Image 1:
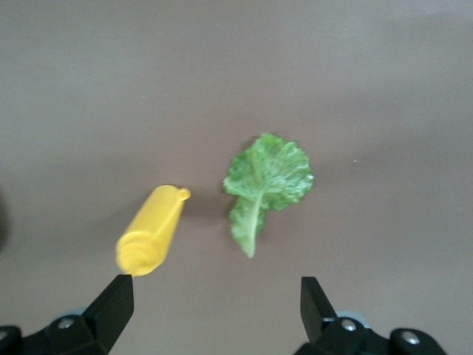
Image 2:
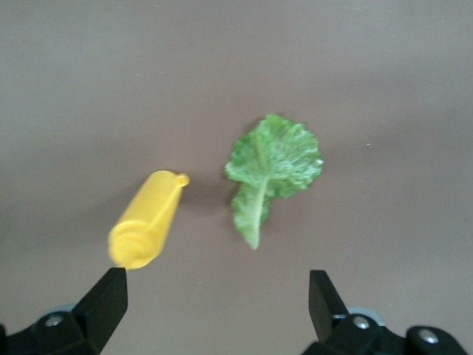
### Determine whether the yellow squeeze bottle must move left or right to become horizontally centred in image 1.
Right.

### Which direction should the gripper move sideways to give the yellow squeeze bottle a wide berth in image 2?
Right.

